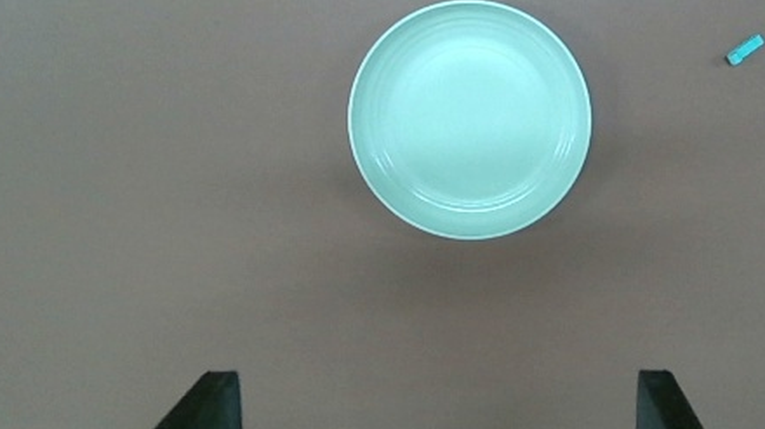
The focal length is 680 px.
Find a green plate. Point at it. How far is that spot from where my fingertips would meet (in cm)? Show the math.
Where the fingertips would meet: pixel (441, 387), depth ~ 16.4 cm
Green plate: pixel (468, 115), depth ~ 56.4 cm
Forward = object depth - fingertip depth = 56.4 - 16.4 = 40.0 cm
Right of the fingertips ~ -0.2 cm
Down from the fingertips ~ -7.7 cm
Straight-line distance = sqrt(forward**2 + right**2 + down**2) = sqrt(40.0**2 + (-0.2)**2 + (-7.7)**2) = 40.7 cm
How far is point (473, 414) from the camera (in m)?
0.617
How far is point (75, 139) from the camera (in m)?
0.578
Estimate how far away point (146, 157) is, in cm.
58.0
